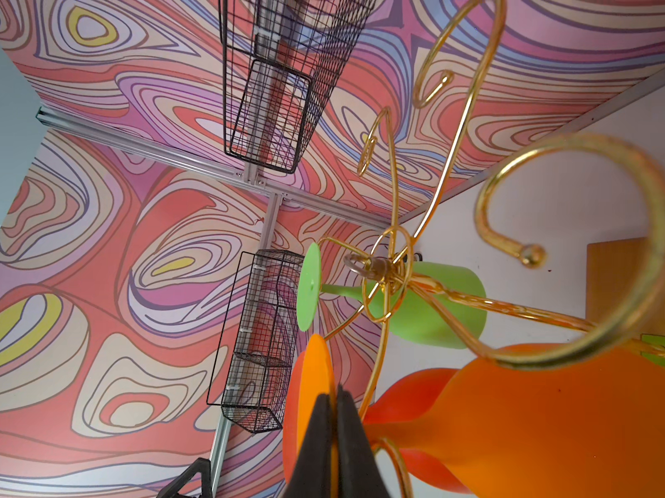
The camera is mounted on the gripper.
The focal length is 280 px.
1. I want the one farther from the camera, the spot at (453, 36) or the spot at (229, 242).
Seen from the camera, of the spot at (453, 36) and the spot at (229, 242) the further one is the spot at (229, 242).
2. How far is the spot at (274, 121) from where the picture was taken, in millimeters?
From the lens, the spot at (274, 121) is about 575 mm away.
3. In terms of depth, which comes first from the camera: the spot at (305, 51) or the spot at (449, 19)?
Between the spot at (305, 51) and the spot at (449, 19), the one more in the foreground is the spot at (449, 19).
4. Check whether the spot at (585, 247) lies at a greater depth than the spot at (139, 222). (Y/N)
N.
